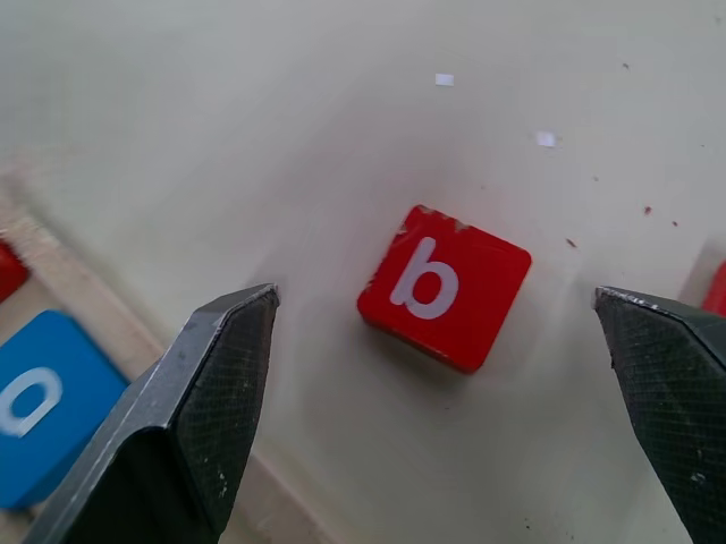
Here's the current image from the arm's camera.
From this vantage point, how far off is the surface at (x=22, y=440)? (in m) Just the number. 0.092
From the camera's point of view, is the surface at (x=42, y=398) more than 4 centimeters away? yep
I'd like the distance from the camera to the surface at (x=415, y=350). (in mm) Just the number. 110
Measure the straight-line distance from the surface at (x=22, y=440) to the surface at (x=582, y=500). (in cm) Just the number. 11.8
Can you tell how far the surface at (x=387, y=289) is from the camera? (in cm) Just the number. 9.6
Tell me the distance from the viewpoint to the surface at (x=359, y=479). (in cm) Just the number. 9.9
